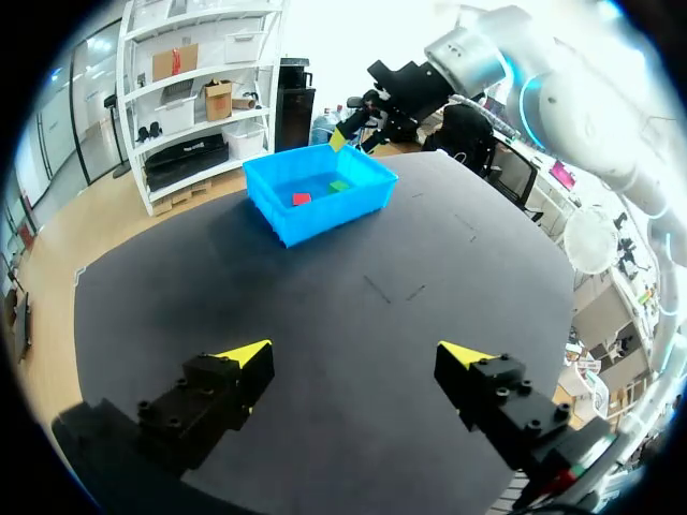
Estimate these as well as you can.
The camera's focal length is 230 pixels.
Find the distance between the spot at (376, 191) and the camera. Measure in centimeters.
36.9 cm, roughly.
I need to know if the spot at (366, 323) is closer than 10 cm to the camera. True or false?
False
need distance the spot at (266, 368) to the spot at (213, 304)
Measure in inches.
I'd say 7.8 in.
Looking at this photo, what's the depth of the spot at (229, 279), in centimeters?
Its depth is about 27.0 cm.
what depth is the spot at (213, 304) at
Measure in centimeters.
Maybe 24.3 cm.
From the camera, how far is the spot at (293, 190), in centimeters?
Roughly 40.5 cm.
